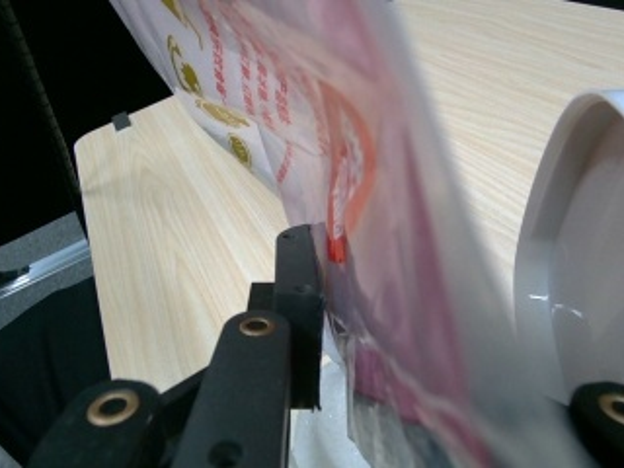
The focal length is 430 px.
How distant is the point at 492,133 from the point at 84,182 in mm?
407

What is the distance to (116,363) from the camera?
0.273 meters

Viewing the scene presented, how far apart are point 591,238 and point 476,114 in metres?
0.310

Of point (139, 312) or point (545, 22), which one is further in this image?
point (545, 22)

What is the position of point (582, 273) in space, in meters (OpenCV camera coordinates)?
(0.069, 0.010, 0.111)

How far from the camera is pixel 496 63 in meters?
0.442

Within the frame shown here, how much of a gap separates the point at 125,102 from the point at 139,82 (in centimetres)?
5.9

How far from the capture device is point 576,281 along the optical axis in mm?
113

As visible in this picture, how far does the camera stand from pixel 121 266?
13.34 inches

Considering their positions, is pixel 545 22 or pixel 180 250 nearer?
pixel 180 250

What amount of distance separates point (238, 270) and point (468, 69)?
321 mm

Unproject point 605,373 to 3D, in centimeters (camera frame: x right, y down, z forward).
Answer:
(5.7, 2.7, 8.5)

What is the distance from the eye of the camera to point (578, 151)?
0.332 feet

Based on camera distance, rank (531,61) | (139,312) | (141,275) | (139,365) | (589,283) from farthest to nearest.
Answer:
(531,61) > (141,275) > (139,312) > (139,365) > (589,283)

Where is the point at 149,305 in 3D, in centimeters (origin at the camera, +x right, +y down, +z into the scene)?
(-11.9, 5.2, 30.3)

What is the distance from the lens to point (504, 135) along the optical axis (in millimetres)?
358

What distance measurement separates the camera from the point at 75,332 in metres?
0.382

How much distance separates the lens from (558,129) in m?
0.101

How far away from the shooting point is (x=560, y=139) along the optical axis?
102 mm

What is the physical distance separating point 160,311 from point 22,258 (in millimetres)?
1318

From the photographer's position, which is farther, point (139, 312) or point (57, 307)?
point (57, 307)

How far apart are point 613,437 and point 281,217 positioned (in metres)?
0.295

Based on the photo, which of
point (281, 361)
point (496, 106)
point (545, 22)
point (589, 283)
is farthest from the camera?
point (545, 22)
